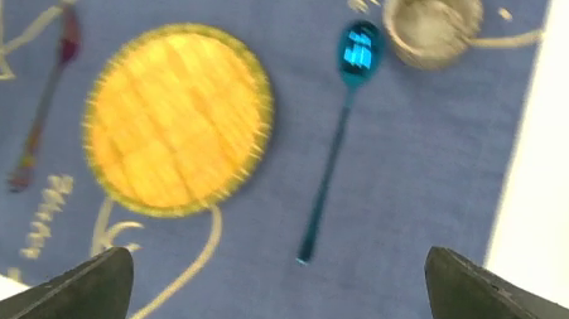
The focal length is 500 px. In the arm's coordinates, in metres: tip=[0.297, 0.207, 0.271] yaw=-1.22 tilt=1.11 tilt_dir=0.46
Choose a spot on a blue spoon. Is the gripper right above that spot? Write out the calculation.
Blue spoon: pixel (361, 44)
Going straight down, the gripper lands at: (349, 287)
Error right in the picture ≈ 0.017 m
Error up in the picture ≈ 0.194 m
Picture right, in the arm's axes = (cos(yaw), sin(yaw)) = (cos(-1.22), sin(-1.22)) = (0.344, -0.939)
Picture up, in the arm's axes = (-sin(yaw), cos(yaw)) = (0.939, 0.344)
Move = error right · picture right + error up · picture up = 0.017 · (0.344, -0.939) + 0.194 · (0.939, 0.344) = (0.188, 0.051) m
Goal = tip + move = (0.297, 0.207) + (0.188, 0.051) = (0.485, 0.258) m
Length of the move = √(0.188² + 0.051²) = 0.195 m
Lined up (within 0.02 m)? 0.195 ≥ 0.02, so no
